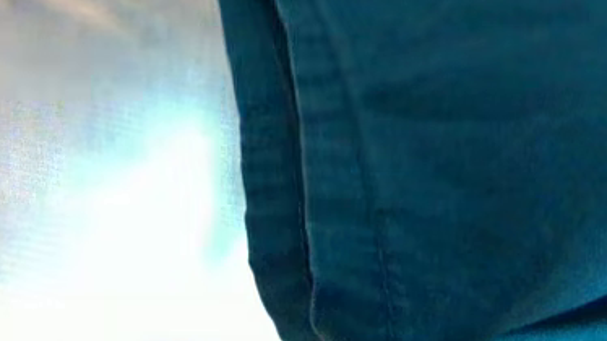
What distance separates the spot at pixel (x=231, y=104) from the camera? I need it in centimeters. Looks like 29.5 centimeters.
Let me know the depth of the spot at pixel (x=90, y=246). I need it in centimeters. Roughly 32.4 centimeters from the viewpoint.
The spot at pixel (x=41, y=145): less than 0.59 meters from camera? Yep
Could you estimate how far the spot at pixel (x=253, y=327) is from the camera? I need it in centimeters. About 34.5 centimeters from the camera.
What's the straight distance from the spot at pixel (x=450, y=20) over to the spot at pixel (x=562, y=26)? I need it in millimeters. The distance is about 58 millimeters.
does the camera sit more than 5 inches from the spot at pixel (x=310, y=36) Yep
